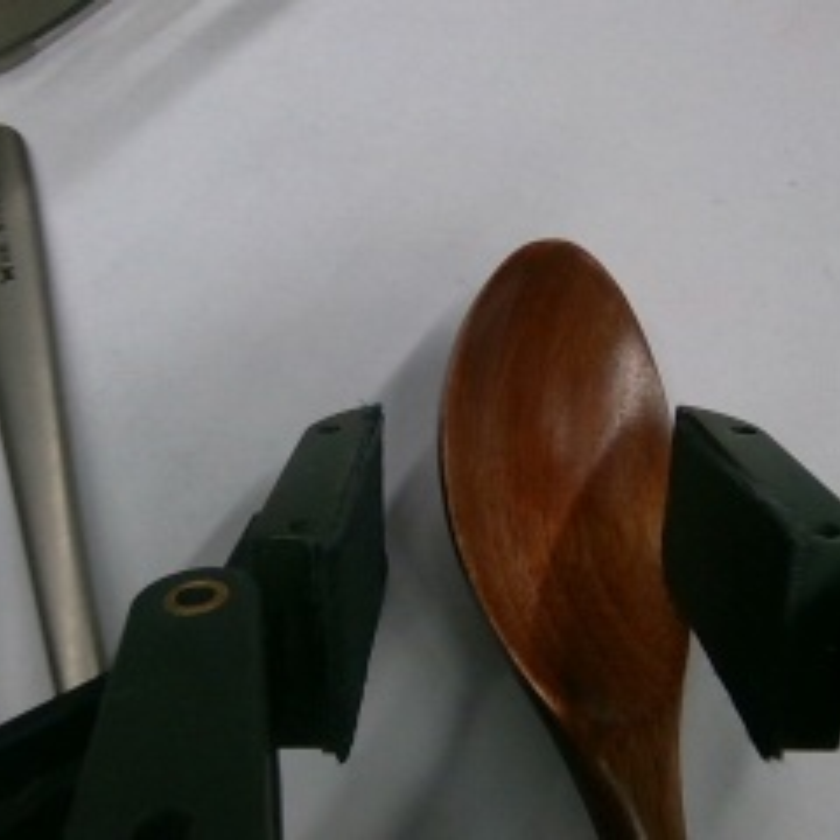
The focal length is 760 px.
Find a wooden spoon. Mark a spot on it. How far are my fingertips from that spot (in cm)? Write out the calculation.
Where the fingertips would meet: at (530, 463), depth ≈ 11.2 cm
Wooden spoon: at (558, 432), depth ≈ 9.6 cm
Forward = object depth - fingertip depth = 9.6 - 11.2 = -1.6 cm
Right of the fingertips ≈ 0.2 cm
Down from the fingertips ≈ -0.5 cm
Straight-line distance = √(forward² + right² + down²) = √((-1.6)² + 0.2² + (-0.5)²) = 1.7 cm
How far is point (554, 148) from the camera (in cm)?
14.6
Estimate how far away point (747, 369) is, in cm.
12.8
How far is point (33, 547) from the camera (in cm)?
10.5
